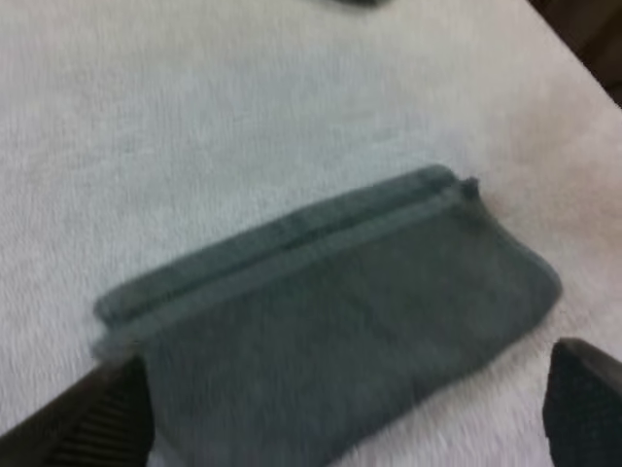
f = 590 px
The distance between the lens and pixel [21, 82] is 33.1 cm.
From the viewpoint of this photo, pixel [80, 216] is 30.8 cm away.
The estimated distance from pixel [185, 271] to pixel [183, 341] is 3.9 cm.
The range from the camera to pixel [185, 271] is 31.4 cm.
